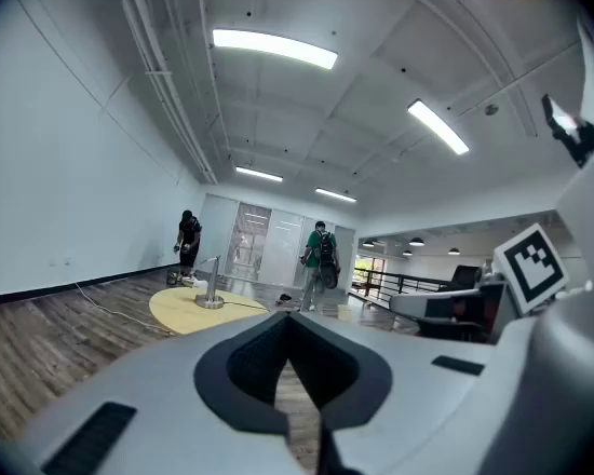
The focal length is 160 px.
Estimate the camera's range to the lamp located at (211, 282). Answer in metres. 0.75
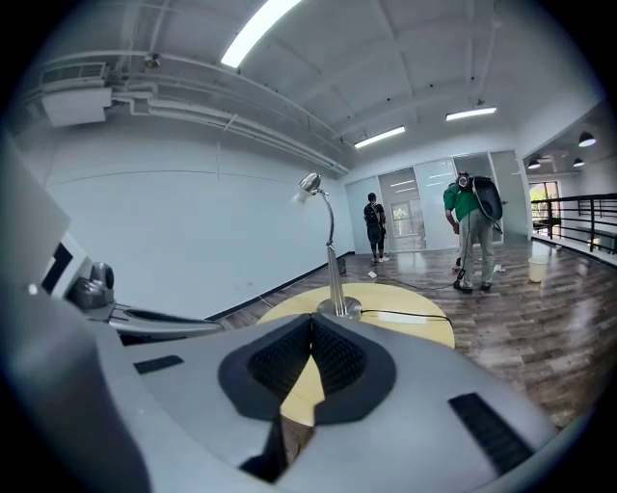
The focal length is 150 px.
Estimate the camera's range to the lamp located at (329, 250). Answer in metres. 0.45
